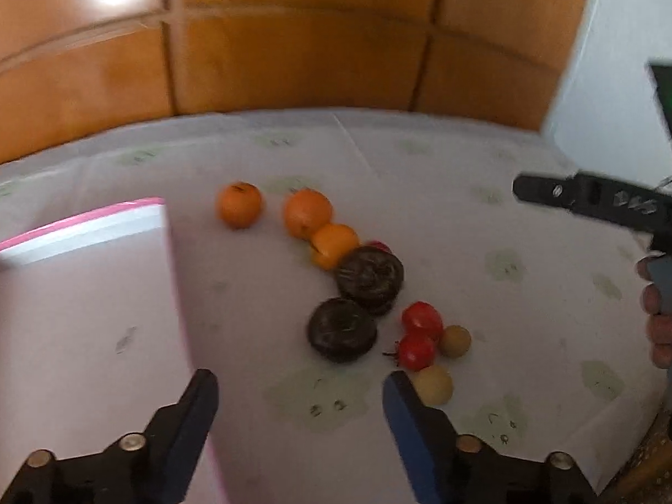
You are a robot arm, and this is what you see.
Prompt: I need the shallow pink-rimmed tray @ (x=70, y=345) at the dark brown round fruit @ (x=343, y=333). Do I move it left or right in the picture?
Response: right

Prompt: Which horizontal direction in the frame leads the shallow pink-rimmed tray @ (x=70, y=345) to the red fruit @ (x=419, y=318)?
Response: right

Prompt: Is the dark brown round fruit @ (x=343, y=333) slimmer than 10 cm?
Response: yep

